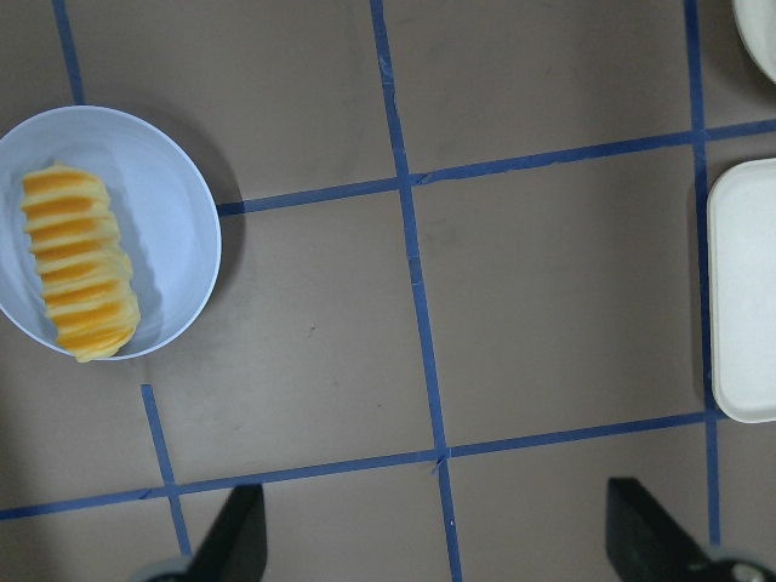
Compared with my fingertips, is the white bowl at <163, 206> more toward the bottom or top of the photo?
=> Top.
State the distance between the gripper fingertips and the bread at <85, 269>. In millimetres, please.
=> 369 mm.
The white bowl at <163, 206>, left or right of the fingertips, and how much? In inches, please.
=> Left: 7.9 in.
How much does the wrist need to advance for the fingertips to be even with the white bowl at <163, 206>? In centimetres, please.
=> 31.4 cm.
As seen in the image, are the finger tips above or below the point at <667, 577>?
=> Above.
